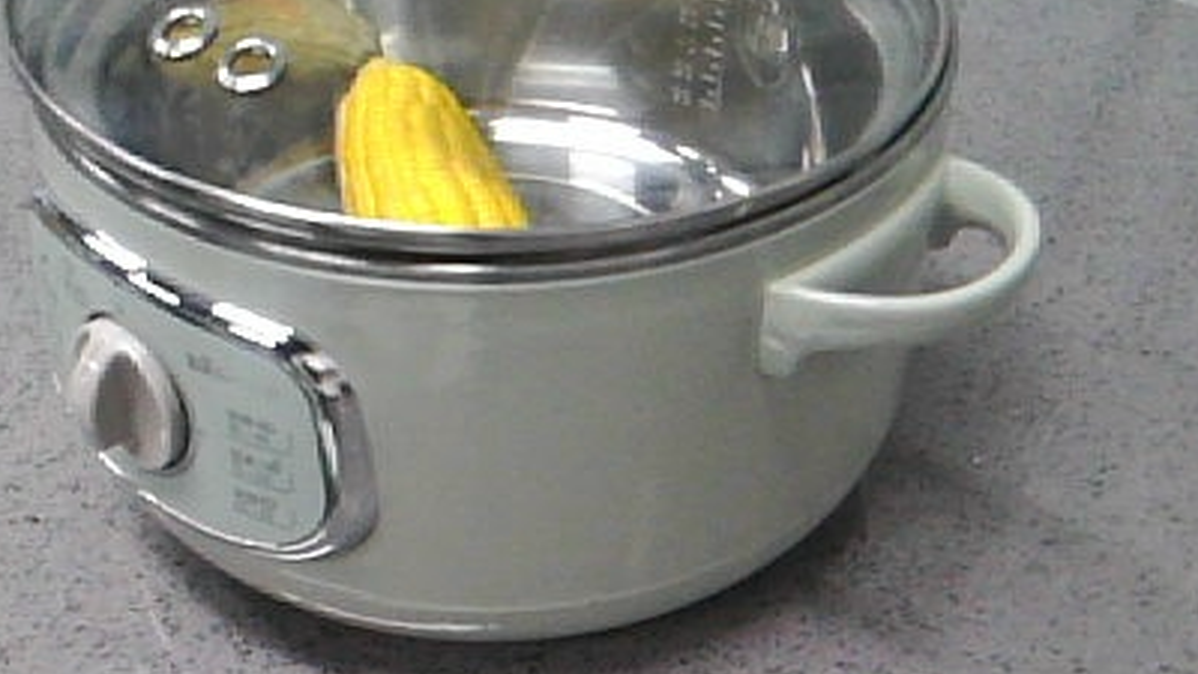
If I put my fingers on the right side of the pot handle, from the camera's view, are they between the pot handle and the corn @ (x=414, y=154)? no
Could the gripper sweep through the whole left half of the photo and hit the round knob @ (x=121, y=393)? yes
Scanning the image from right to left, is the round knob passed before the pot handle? no
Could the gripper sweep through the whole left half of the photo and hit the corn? yes
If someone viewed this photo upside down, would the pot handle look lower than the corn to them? no
